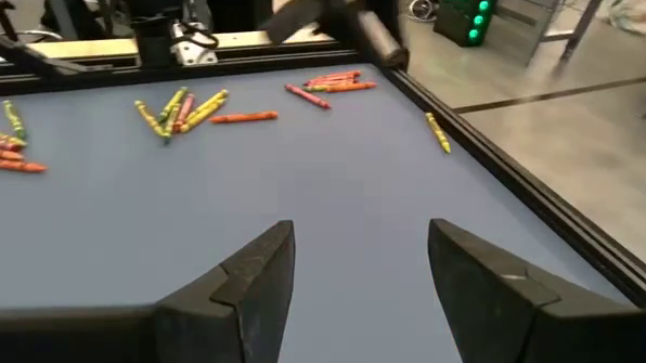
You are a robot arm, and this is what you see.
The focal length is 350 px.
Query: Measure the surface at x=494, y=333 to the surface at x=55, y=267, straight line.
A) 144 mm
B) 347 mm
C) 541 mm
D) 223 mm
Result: B
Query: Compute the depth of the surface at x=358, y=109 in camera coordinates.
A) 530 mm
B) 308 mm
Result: A
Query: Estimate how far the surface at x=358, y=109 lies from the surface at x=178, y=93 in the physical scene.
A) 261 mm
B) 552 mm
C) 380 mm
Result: A
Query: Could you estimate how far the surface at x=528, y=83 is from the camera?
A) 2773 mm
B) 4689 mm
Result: A
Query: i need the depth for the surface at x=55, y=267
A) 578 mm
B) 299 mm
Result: B
